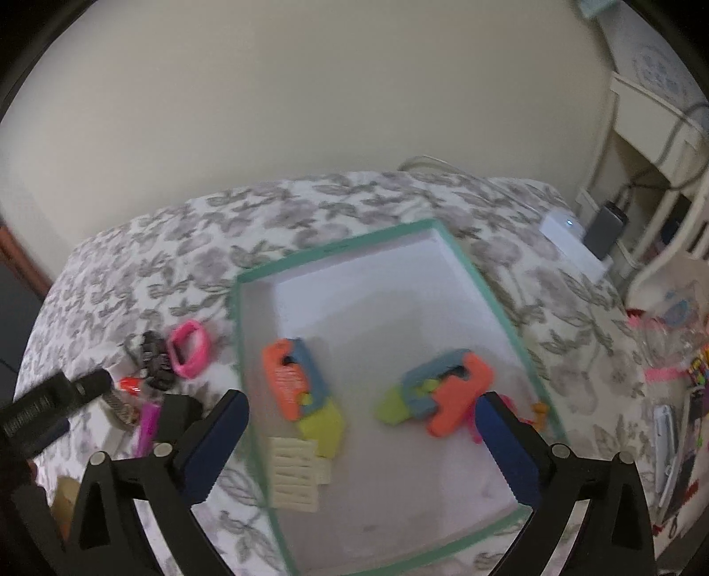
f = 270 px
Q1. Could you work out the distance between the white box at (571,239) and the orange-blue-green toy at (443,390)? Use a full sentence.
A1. The real-world distance between the white box at (571,239) and the orange-blue-green toy at (443,390) is approximately 27.0 centimeters.

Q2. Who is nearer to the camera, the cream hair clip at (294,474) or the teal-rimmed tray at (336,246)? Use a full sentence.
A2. Of the two, the cream hair clip at (294,474) and the teal-rimmed tray at (336,246), the one nearest the camera is the cream hair clip.

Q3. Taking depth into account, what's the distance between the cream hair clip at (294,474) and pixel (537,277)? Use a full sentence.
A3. The distance of the cream hair clip at (294,474) from pixel (537,277) is about 31.0 centimeters.

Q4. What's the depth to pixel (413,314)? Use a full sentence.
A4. The range from the camera to pixel (413,314) is 25.4 centimeters.

